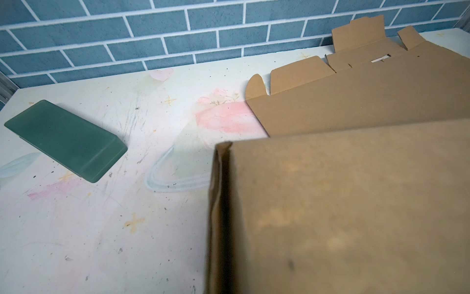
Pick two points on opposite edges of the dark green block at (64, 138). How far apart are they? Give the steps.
Physical size: about 7.2 cm
Opposite edges: (52, 157), (78, 117)
Size in pixels = sqrt((78 - 52)^2 + (157 - 117)^2) = 48 px
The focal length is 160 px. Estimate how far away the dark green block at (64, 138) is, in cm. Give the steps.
Distance = focal length * physical size / size in pixels = 160 * 7.2 / 48 = 24.0 cm
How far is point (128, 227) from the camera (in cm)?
20.3
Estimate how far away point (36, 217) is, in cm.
21.4
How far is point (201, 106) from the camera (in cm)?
31.4
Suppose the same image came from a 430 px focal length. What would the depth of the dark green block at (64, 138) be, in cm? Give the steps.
Distance = focal length * physical size / size in pixels = 430 * 7.2 / 48 = 64.5 cm
